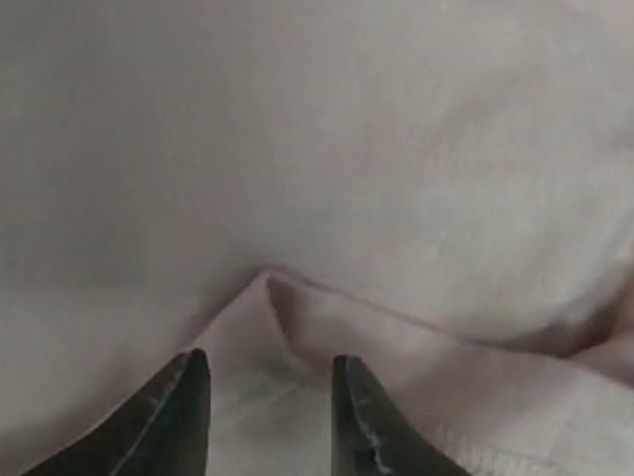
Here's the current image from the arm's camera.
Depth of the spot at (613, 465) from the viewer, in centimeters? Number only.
18.2
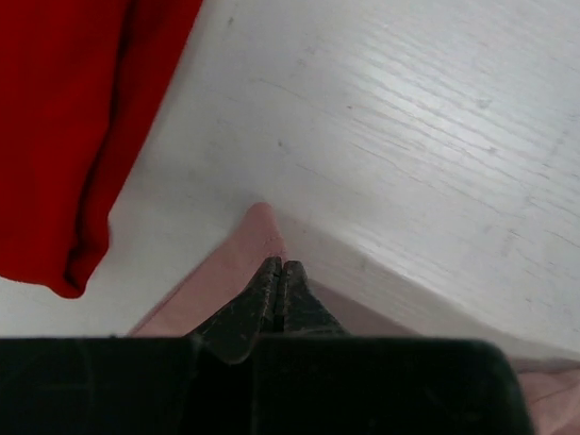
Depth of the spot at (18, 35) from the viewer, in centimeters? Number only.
14.4
